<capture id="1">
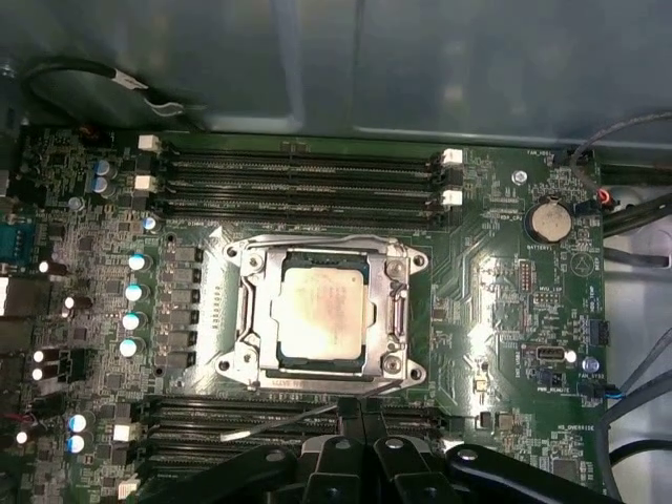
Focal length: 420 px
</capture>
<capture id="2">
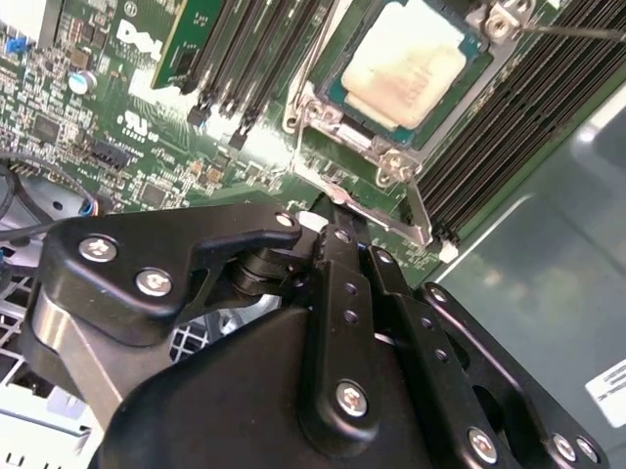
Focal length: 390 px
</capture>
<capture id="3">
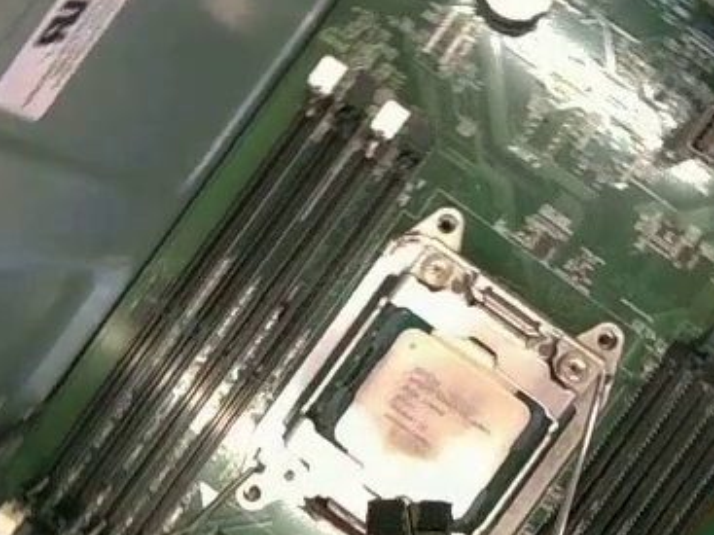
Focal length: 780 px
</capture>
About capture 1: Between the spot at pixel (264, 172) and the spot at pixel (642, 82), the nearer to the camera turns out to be the spot at pixel (642, 82).
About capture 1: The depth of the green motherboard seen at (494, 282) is 21 cm.
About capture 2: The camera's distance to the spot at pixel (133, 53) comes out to 17 cm.
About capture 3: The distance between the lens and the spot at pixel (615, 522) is 22 cm.
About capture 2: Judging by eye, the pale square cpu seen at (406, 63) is 16 cm from the camera.
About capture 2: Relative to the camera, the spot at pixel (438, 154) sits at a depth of 19 cm.
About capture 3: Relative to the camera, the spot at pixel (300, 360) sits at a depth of 22 cm.
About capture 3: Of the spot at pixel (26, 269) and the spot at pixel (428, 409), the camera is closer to the spot at pixel (26, 269).
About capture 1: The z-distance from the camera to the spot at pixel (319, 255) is 21 cm.
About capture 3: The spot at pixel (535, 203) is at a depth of 22 cm.
